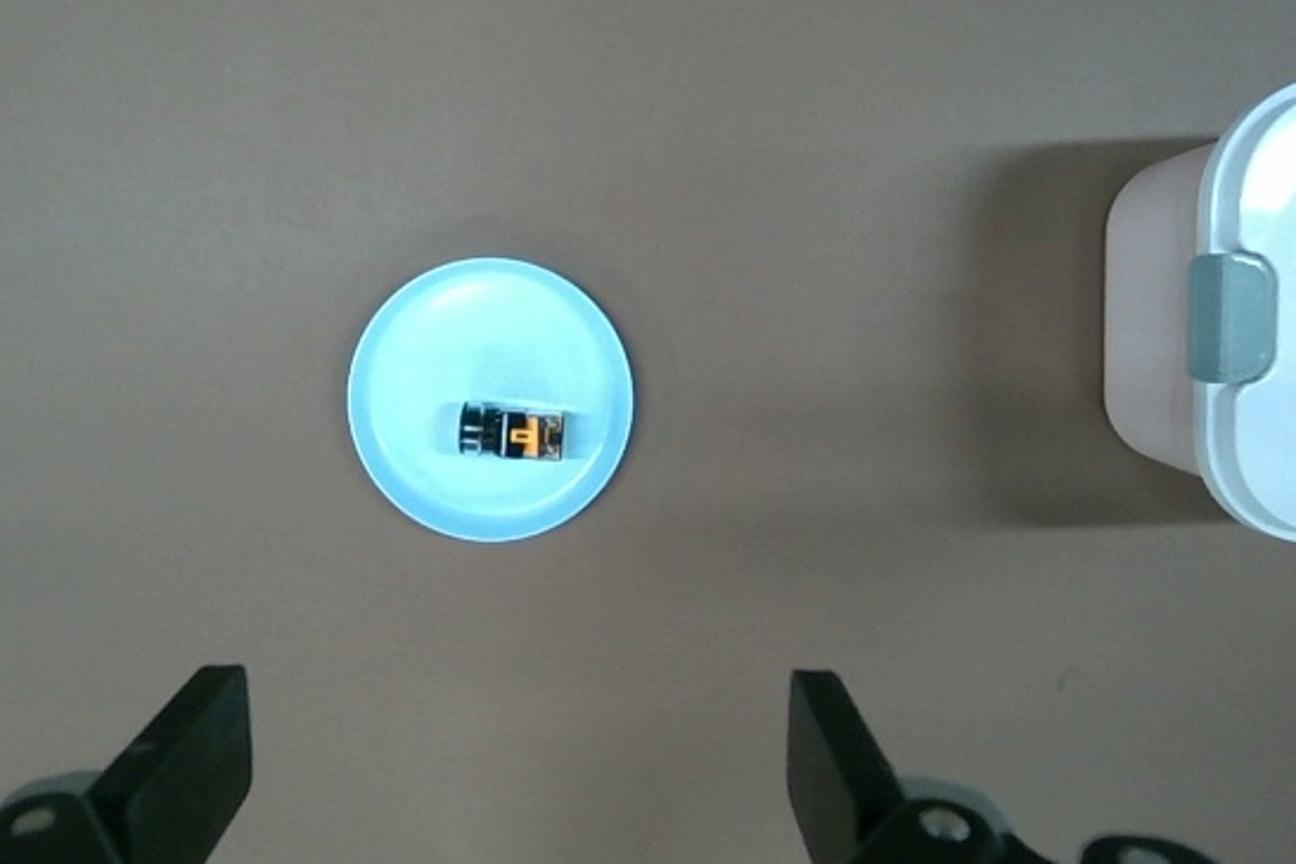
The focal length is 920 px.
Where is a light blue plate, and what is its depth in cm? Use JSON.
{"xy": [486, 330], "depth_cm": 60.9}
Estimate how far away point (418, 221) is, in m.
0.606
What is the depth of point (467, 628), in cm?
63.0
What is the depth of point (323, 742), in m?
0.637
